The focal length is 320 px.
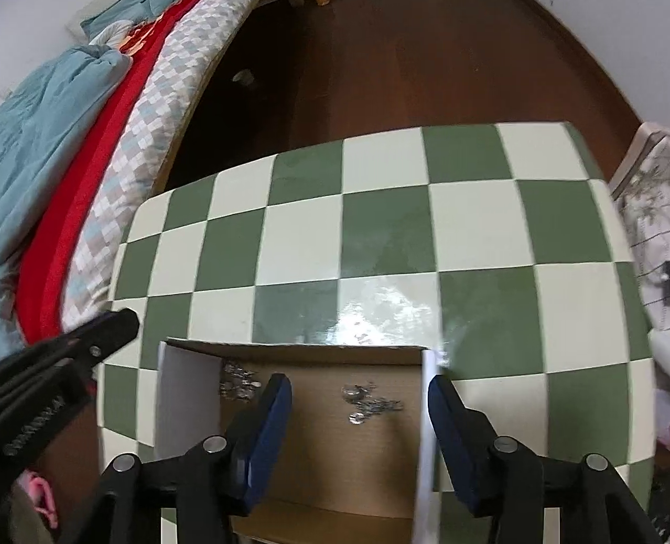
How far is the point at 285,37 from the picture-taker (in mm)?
1253

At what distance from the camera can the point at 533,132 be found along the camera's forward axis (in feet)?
0.771

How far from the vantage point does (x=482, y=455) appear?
0.204 feet

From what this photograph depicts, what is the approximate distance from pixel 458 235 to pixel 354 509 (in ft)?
0.690

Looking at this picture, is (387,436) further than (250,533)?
Yes

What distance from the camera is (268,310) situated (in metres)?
0.250

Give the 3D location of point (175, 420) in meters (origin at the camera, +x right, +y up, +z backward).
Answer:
(-0.112, -0.098, -0.186)

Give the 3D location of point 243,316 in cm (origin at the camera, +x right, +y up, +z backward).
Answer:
(-7.5, -3.5, -25.6)

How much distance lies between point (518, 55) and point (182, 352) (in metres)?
1.277

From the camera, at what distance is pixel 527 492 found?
1.82 inches

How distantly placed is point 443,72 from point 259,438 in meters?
1.117

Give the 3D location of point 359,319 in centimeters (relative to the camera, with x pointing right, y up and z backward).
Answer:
(1.7, -3.3, -22.5)

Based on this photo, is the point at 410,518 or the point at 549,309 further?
the point at 549,309

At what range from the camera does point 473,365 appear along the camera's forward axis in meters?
0.189

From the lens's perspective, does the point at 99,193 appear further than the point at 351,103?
No

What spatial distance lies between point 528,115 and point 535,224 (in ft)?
2.519

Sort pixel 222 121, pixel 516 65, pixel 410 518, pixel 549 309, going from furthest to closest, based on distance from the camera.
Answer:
pixel 222 121 → pixel 516 65 → pixel 549 309 → pixel 410 518

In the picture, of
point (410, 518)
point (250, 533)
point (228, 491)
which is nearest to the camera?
point (228, 491)

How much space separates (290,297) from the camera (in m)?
0.248

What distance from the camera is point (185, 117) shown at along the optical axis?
0.532 meters

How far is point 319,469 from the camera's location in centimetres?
19.4

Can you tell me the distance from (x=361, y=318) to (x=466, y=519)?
16.1 centimetres

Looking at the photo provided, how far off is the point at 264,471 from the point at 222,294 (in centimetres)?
21.5
